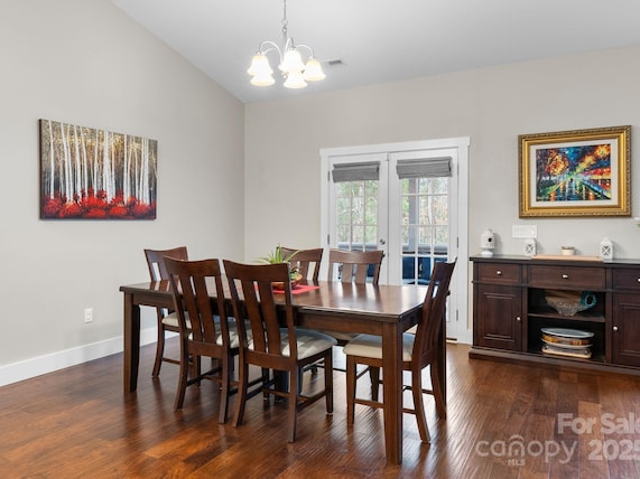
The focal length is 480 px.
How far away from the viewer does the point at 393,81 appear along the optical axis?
517 centimetres

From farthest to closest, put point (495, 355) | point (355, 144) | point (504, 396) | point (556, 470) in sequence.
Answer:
point (355, 144)
point (495, 355)
point (504, 396)
point (556, 470)

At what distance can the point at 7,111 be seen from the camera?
3594mm

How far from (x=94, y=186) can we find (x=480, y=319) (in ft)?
11.9

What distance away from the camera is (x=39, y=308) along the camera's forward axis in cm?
387

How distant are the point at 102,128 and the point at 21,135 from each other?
736 millimetres

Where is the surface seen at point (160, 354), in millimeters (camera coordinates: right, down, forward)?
(-1222, 882, 3679)

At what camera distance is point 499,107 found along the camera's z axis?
4.69 meters

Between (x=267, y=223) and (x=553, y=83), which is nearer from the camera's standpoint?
(x=553, y=83)

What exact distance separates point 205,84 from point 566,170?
3866mm

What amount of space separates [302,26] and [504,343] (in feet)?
11.0

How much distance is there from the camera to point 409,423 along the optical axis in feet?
9.48

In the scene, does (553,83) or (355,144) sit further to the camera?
(355,144)

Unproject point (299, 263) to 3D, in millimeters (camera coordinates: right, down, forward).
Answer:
(-168, 201, 4002)

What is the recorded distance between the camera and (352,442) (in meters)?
2.65

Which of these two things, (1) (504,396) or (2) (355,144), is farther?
(2) (355,144)

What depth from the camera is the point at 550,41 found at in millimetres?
4221

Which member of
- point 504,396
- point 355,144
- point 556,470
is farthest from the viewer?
point 355,144

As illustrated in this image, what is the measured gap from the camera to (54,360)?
3952mm

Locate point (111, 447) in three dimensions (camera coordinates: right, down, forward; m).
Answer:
(-1.13, 1.12, 2.59)

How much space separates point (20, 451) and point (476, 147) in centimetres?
439

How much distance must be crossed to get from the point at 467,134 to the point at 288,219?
2.28m

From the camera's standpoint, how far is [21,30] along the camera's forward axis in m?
3.67
